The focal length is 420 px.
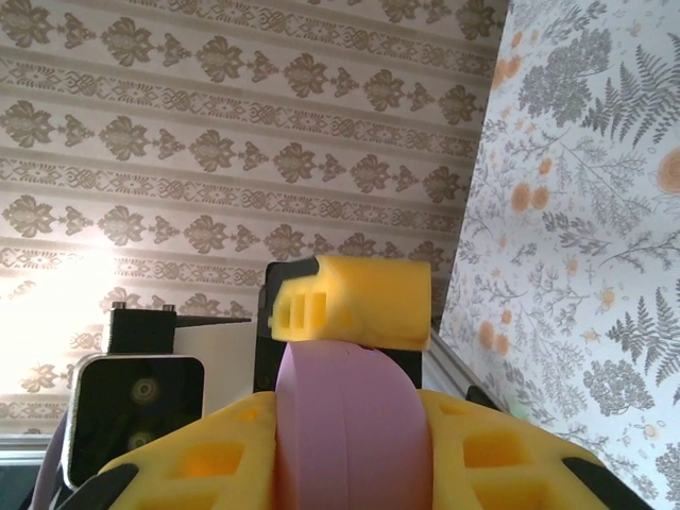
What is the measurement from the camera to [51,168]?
642 mm

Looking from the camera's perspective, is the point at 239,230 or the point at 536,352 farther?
the point at 239,230

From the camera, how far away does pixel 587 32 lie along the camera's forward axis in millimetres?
467

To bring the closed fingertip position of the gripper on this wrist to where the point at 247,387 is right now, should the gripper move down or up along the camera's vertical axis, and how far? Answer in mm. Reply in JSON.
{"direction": "down", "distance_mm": 20}

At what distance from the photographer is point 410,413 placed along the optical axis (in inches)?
3.02

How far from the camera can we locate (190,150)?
2.214ft

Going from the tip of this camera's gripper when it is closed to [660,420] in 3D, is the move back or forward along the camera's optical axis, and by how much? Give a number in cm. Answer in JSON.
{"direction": "forward", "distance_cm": 25.1}

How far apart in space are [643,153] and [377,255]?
1.518 ft

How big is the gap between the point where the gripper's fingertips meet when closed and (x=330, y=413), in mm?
23

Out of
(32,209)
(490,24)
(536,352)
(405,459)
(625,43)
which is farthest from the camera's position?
(490,24)

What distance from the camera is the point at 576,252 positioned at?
1.487 ft

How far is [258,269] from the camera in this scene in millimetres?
748

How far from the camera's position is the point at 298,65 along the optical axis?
67.1cm

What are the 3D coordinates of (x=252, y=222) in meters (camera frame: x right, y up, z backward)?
(-0.158, 0.056, -0.724)

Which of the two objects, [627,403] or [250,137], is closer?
[627,403]

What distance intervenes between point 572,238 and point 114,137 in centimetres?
66.6

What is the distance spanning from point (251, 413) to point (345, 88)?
0.687 metres

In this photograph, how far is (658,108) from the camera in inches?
14.69

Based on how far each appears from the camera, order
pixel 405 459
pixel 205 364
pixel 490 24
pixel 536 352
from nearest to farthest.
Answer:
pixel 405 459, pixel 205 364, pixel 536 352, pixel 490 24

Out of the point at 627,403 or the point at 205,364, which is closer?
the point at 205,364

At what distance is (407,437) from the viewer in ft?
0.241

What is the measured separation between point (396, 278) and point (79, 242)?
72.6 cm

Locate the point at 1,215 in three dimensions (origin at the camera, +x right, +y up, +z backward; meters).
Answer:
(-0.538, 0.062, -0.646)

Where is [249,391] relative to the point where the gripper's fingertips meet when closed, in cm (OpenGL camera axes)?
(-4.0, -2.1, -7.9)

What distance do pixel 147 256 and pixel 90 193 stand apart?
0.131 m

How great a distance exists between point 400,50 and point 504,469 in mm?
737

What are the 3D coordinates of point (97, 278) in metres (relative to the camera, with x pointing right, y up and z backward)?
(-0.418, -0.041, -0.699)
